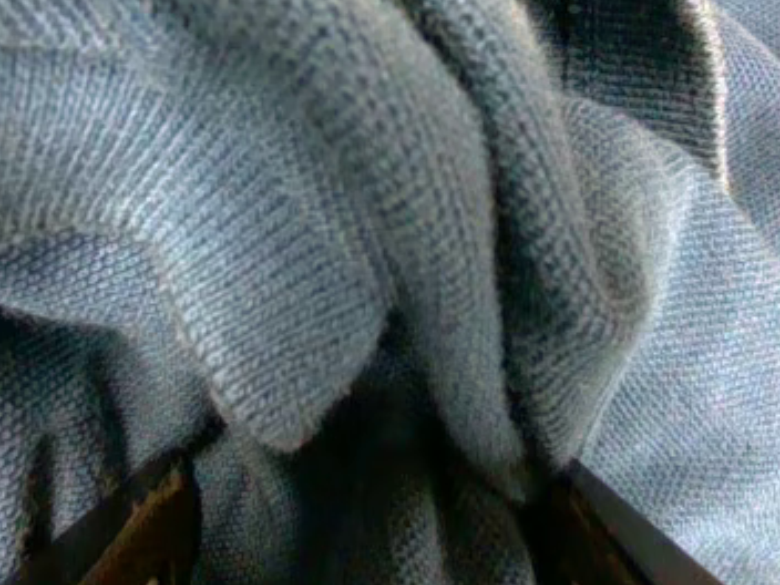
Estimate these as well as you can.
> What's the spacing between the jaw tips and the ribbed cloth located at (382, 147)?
About 50 millimetres.
